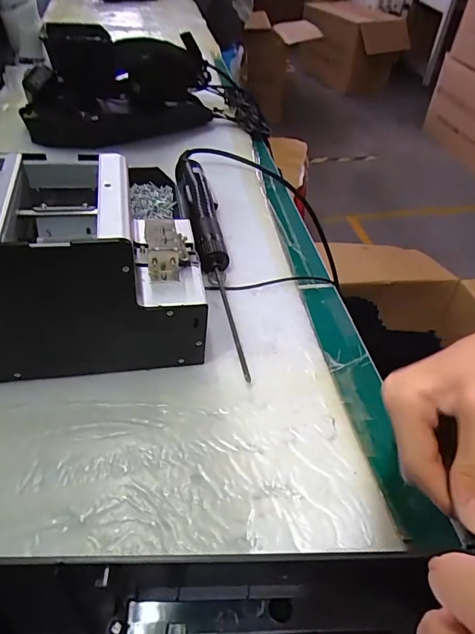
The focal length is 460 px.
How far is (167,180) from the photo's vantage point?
540mm

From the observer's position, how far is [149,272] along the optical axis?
0.380 m

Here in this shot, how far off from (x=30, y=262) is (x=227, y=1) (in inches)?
77.88

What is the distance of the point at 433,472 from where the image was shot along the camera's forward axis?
218 millimetres

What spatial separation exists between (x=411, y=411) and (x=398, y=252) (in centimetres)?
101.3

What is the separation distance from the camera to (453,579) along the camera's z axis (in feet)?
0.462

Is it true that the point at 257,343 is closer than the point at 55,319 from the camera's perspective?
No

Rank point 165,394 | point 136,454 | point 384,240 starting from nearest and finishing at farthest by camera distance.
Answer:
point 136,454 → point 165,394 → point 384,240

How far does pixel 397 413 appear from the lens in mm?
237

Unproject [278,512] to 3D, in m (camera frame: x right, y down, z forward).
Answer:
(0.029, 0.138, 0.323)

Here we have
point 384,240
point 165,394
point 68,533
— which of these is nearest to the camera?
point 68,533

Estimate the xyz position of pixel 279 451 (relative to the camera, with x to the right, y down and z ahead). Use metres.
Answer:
(0.033, 0.105, 0.356)

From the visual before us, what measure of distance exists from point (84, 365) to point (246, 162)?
16.06 inches

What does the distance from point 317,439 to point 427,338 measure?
81.9 centimetres

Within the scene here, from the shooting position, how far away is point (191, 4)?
1.361 meters

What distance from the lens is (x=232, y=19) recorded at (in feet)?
6.607

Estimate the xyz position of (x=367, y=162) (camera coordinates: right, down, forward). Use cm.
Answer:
(67.3, -80.0, 236.9)

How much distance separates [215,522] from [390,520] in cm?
12.5

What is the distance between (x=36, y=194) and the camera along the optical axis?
0.387 metres

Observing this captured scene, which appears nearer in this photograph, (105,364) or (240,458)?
(240,458)

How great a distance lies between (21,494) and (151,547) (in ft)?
0.323

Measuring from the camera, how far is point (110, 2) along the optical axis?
1.389m

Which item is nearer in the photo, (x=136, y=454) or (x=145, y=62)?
(x=136, y=454)
